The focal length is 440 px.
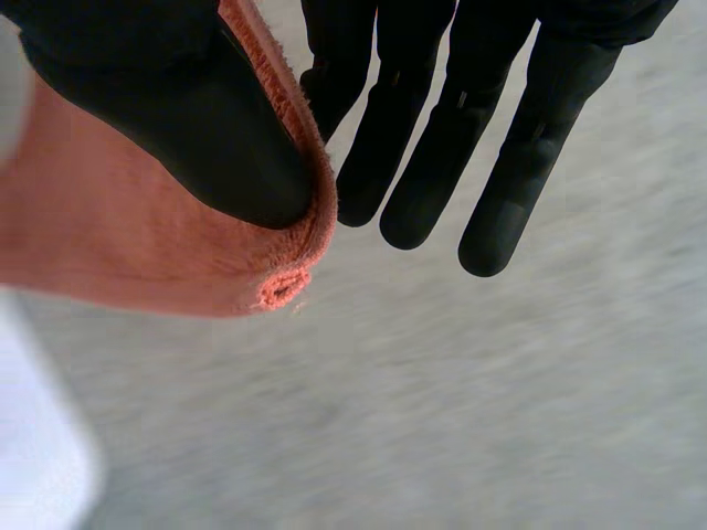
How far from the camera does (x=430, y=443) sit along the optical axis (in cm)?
56.3

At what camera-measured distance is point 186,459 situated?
1.755 ft

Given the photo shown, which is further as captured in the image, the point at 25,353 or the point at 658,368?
the point at 658,368

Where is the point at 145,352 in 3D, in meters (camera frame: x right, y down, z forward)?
(-0.244, 0.109, 0.516)

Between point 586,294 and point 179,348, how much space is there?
51.6cm

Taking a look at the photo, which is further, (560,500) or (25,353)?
(560,500)

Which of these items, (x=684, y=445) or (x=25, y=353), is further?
(x=684, y=445)

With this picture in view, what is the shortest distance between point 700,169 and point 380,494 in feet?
1.932

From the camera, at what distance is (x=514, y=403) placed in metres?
0.570

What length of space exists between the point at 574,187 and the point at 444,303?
218 mm

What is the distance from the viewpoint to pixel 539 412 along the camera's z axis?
1.888 feet

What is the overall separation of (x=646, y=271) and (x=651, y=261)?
0.014 metres

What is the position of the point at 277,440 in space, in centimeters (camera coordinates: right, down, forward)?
(-9.0, 22.4, 54.4)

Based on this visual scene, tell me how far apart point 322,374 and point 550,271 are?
12.48 inches

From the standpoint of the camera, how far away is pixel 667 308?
576mm

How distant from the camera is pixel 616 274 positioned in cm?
56.2

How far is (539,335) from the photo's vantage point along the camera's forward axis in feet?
1.841

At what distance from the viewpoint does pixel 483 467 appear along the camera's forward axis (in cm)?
57.5

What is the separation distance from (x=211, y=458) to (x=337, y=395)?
17.5cm

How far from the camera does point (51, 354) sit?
50.2cm

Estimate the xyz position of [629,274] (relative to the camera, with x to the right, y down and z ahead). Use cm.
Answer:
(36.5, 1.7, 56.3)
